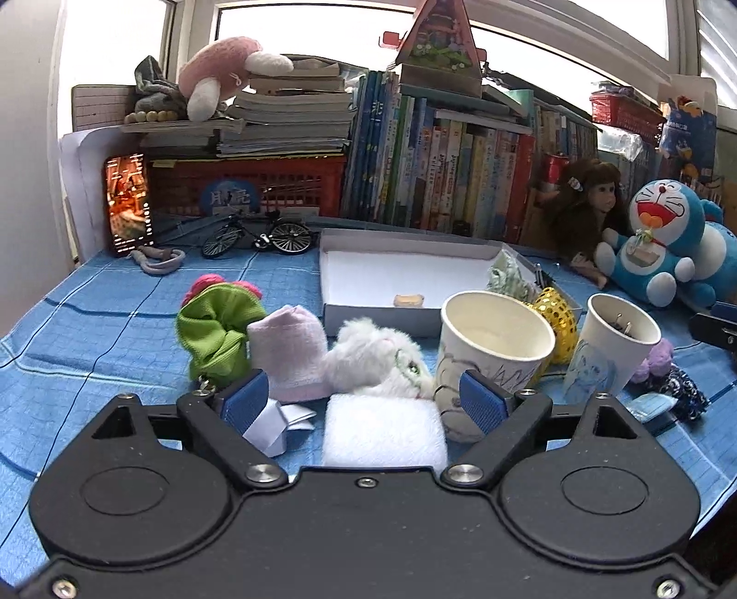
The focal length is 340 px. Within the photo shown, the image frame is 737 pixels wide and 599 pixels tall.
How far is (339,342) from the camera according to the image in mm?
236

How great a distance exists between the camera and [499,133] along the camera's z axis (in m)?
0.579

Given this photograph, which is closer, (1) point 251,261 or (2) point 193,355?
(2) point 193,355

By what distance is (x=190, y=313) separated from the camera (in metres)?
0.213

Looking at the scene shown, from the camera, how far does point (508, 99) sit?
0.542 m

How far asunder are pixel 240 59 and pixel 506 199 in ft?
1.838

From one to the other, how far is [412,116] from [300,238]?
29.0 centimetres

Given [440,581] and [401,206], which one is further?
[401,206]

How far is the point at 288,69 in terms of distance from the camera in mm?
444

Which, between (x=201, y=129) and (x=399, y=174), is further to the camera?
(x=399, y=174)

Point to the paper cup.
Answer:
(495, 341)

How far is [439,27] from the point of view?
528 mm

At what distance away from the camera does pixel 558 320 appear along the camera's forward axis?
0.287 m

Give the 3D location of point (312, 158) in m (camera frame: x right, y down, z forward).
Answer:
(-0.084, -0.207, 0.507)

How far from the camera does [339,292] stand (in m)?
0.394

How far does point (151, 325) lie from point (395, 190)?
0.459 m

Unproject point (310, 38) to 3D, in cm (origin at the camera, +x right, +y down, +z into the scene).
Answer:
(-12.7, -57.3, 62.2)

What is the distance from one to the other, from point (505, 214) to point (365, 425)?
61.0cm
